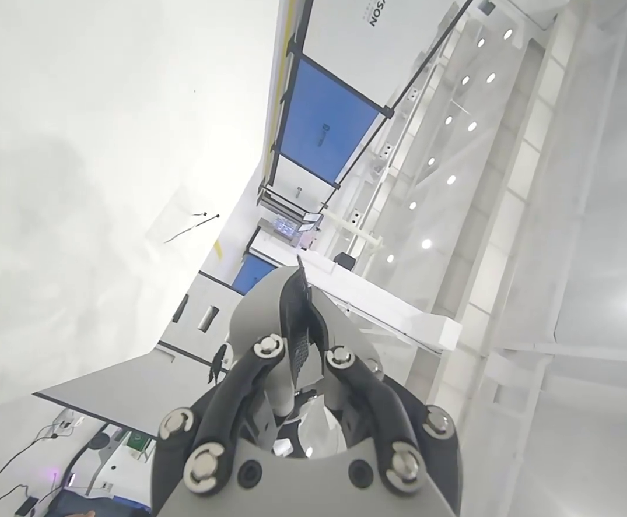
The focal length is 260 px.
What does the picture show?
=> A grey and black gripper is seen in a tilted view of a bright room with a large white surface, blue and white panels, and small round lights overhead.
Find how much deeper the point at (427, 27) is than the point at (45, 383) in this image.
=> Behind the point at (45, 383), at a greater camera distance, sits the point at (427, 27), by 1133 mm.
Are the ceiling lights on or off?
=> The ceiling lights are on.
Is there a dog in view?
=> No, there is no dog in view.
